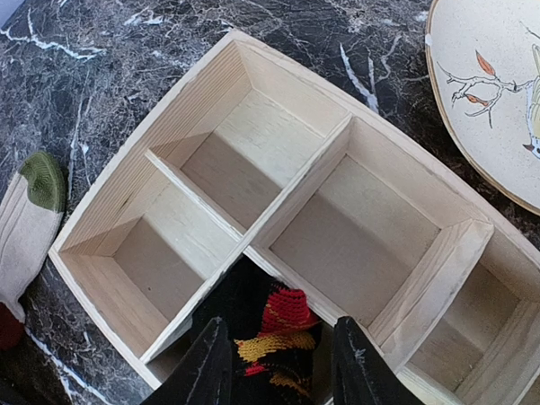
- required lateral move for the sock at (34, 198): left
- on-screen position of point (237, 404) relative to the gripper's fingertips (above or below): below
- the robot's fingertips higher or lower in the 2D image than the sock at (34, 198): lower
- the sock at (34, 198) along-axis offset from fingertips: 11 centimetres
